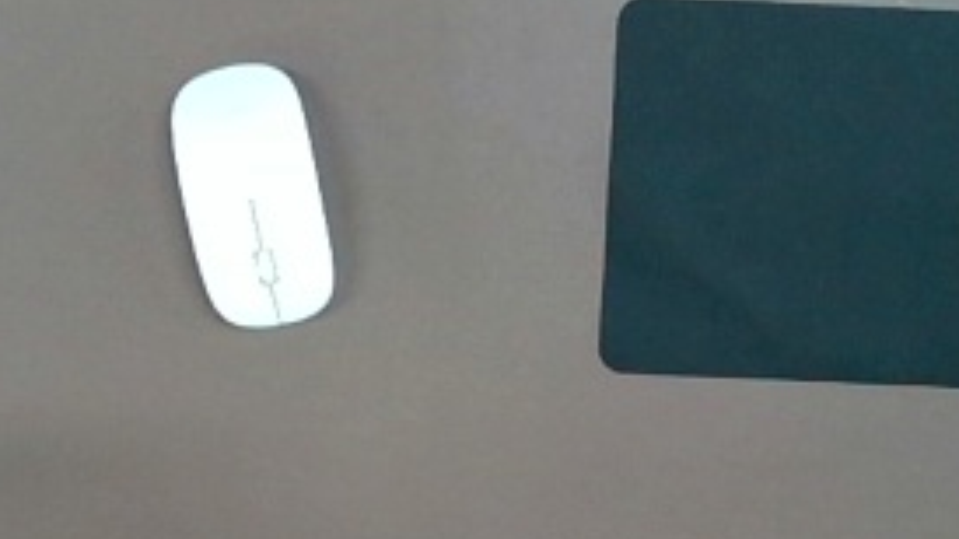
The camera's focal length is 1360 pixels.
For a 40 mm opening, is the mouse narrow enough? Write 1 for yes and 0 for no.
0
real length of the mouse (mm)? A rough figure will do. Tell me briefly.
At its longest, the mouse measures roughly 112 mm.
